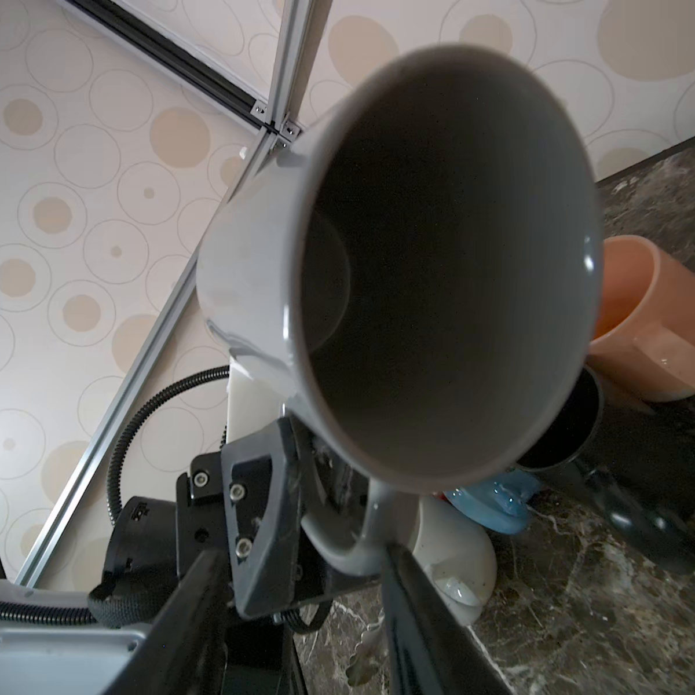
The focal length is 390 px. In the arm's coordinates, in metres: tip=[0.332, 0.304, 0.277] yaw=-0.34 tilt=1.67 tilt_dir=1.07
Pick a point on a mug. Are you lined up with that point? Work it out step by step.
Mug: pixel (663, 348)
Going straight down, the gripper lands: right of the picture
Gap right in the picture ≈ 0.117 m (measured in the arm's xy plane; from this camera angle, the point appears left of the landing spot)
Gap up in the picture ≈ 0.137 m
Picture right, in the arm's axes = (cos(yaw), sin(yaw)) = (cos(-0.34), sin(-0.34)) = (0.943, -0.333)
Picture up, in the arm's axes = (-sin(yaw), cos(yaw)) = (0.333, 0.943)
Move = gap right × picture right + gap up × picture up = 0.117 × (0.943, -0.333) + 0.137 × (0.333, 0.943) = (0.156, 0.090) m
Target = tip + move = (0.332, 0.304) + (0.156, 0.090) = (0.488, 0.394) m
Distance to move = √(0.156² + 0.090²) = 0.180 m
Lined up (within 0.02 m)? 0.180 ≥ 0.02, so no
